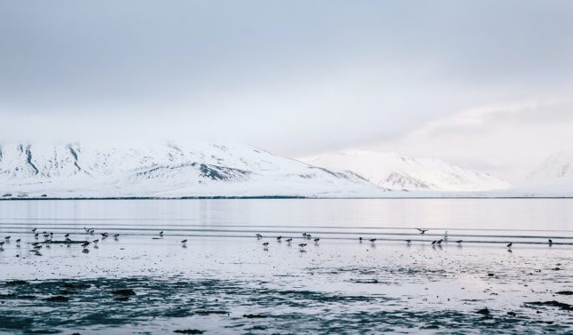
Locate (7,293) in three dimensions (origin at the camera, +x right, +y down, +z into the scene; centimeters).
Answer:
(-1277, 577, 3129)

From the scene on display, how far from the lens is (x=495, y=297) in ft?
99.6

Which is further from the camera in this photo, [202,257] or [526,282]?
[202,257]

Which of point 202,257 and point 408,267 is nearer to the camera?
point 408,267

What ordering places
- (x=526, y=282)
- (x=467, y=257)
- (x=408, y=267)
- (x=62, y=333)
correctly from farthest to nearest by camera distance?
1. (x=467, y=257)
2. (x=408, y=267)
3. (x=526, y=282)
4. (x=62, y=333)

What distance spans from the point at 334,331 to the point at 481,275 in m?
17.3

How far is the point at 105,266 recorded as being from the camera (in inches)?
1741

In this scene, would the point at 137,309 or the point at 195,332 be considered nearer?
the point at 195,332

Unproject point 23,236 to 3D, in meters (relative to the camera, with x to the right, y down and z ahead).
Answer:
(-30.55, 8.04, 79.34)

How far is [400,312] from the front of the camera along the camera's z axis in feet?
87.6

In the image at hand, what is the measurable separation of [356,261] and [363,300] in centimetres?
1737

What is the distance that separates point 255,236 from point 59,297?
46.1 metres

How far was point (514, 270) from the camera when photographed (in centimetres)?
4076

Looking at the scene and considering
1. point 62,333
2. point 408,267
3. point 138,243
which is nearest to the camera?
point 62,333

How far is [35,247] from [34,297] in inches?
1200

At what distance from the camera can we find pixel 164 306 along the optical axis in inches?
1111

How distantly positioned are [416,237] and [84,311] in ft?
173

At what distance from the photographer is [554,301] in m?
28.1

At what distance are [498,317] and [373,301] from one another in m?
5.60

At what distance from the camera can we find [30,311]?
26740mm

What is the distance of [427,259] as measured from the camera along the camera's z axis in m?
48.9

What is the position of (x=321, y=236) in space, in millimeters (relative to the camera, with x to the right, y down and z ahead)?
(3904, 7724, 76966)

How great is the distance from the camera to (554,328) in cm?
2345
